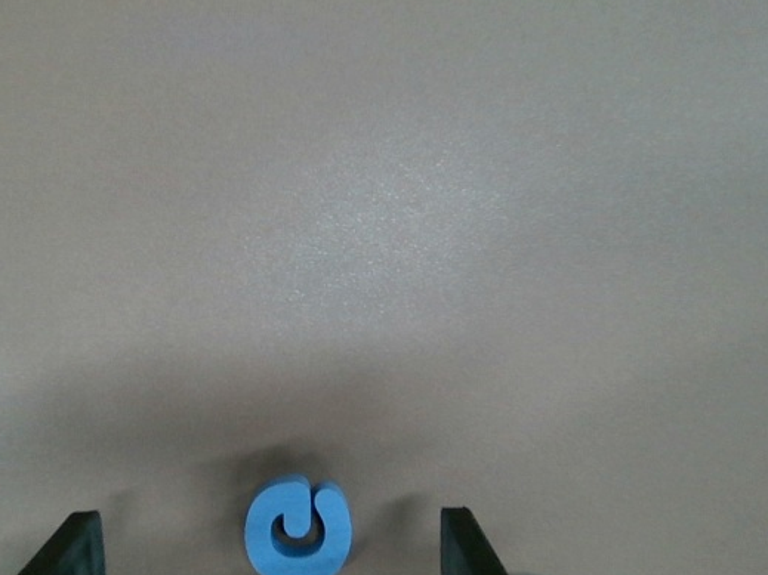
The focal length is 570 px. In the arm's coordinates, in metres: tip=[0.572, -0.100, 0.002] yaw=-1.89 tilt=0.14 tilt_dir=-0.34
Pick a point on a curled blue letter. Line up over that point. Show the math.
Curled blue letter: pixel (293, 566)
Spot straight below the gripper: (273, 518)
Error right in the image ≈ 0.006 m
Error up in the image ≈ -0.013 m
Image right, in the arm's axes = (cos(yaw), sin(yaw)) = (cos(-1.89), sin(-1.89)) = (-0.314, -0.949)
Image up, in the arm's axes = (-sin(yaw), cos(yaw)) = (0.949, -0.314)
Move = error right × image right + error up × image up = 0.006 × (-0.314, -0.949) + (-0.013) × (0.949, -0.314) = (-0.014, -0.002) m
Target = tip + move = (0.572, -0.100) + (-0.014, -0.002) = (0.558, -0.102) m
Length of the move = √((-0.014)² + (-0.002)²) = 0.014 m
Lined up already (within 0.02 m)? 0.014 < 0.02, so yes
